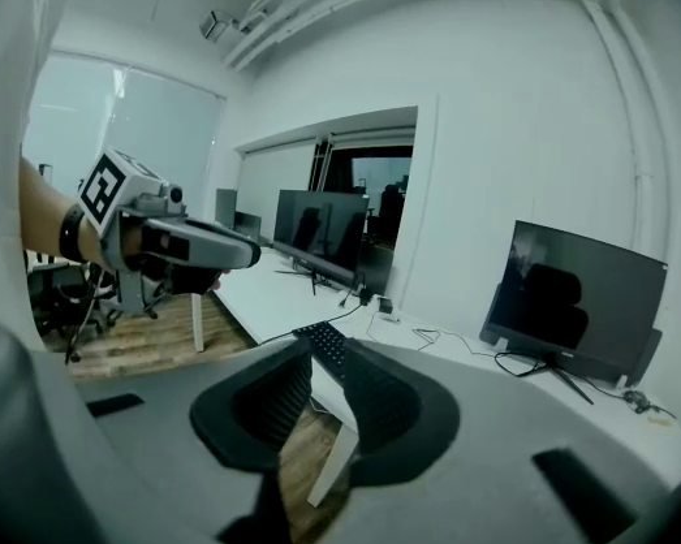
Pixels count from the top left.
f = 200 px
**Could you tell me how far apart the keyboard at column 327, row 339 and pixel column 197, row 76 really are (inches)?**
114.3 inches

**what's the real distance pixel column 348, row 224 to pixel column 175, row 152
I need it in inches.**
87.9 inches

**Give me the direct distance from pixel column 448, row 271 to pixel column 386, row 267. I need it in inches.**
11.2 inches

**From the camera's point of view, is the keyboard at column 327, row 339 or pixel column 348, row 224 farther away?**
Pixel column 348, row 224

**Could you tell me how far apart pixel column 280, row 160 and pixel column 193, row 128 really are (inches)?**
46.8 inches

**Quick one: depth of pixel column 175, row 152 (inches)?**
57.9 inches

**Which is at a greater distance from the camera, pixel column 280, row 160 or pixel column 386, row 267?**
Pixel column 280, row 160

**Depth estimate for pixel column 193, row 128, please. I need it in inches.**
58.6 inches

